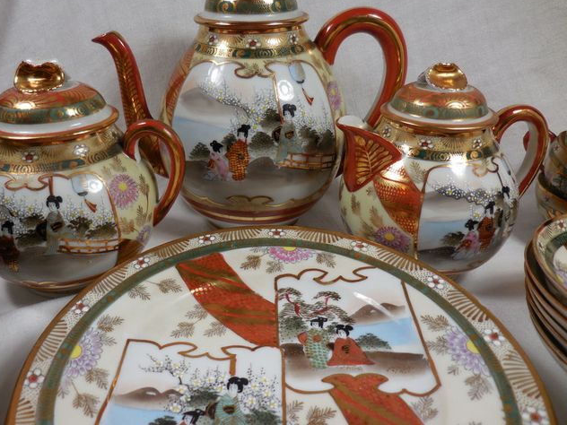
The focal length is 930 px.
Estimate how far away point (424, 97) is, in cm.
54.0
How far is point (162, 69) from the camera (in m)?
0.732
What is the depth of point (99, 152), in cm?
53.6
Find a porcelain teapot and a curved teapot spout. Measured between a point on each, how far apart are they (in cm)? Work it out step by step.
Porcelain teapot: at (262, 99), depth ≈ 57.5 cm
Curved teapot spout: at (132, 92), depth ≈ 61.8 cm
Difference in the image plane ≈ 8.6 cm
Depth difference = 61.8 − 57.5 = 4.3 cm
Straight-line distance = √(difference in the image plane² + depth difference²) = √(8.6² + 4.3²) = 9.6 cm
